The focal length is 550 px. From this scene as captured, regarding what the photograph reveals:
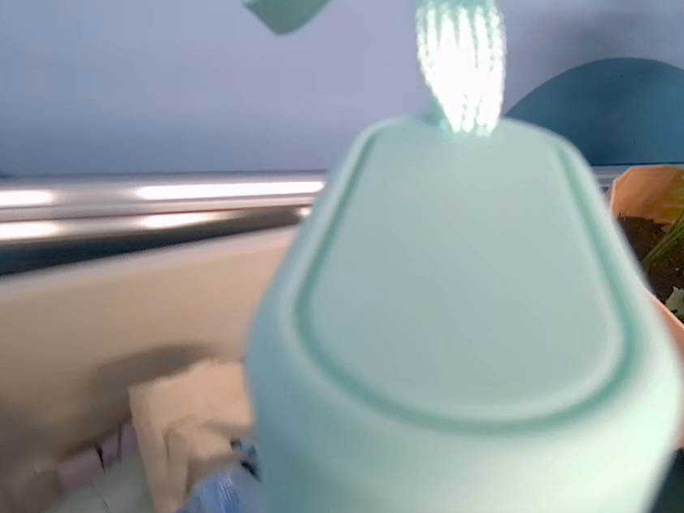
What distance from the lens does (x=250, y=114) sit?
0.41m

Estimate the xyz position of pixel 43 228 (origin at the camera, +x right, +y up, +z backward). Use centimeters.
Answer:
(-18.9, 1.5, -38.2)

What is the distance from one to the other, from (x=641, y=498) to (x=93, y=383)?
0.32 metres

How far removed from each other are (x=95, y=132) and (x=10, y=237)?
8.1 centimetres

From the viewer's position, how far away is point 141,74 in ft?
1.21

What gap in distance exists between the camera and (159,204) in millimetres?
411

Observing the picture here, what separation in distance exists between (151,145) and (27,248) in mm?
104

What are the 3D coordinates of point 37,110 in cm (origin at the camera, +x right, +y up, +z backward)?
(-18.2, 8.1, -36.6)

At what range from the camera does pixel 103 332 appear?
0.994 ft

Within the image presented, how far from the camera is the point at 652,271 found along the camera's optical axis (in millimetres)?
383

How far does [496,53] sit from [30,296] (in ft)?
0.84

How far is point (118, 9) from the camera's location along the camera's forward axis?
0.34 metres

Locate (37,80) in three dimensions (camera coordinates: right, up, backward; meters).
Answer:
(-0.175, 0.094, -0.353)

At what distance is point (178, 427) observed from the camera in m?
0.28

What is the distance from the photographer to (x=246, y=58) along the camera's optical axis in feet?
1.25

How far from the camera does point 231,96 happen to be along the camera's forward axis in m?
0.40

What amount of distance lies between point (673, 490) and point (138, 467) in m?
0.43
